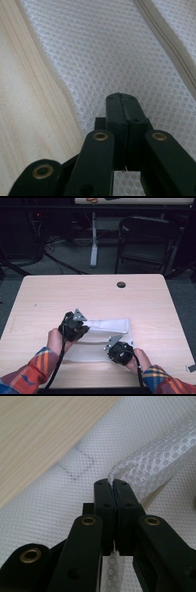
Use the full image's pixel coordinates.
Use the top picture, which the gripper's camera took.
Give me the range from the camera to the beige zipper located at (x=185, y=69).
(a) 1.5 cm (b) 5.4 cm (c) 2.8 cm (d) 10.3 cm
(d)
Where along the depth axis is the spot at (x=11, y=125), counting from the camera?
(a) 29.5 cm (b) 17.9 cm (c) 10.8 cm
(c)
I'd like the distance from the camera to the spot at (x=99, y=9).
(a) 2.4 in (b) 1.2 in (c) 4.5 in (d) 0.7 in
(c)
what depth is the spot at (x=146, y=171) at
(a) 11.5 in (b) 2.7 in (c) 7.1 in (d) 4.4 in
(b)
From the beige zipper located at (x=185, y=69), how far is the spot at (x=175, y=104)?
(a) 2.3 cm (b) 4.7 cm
(a)
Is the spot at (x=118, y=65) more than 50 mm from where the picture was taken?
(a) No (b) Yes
(b)
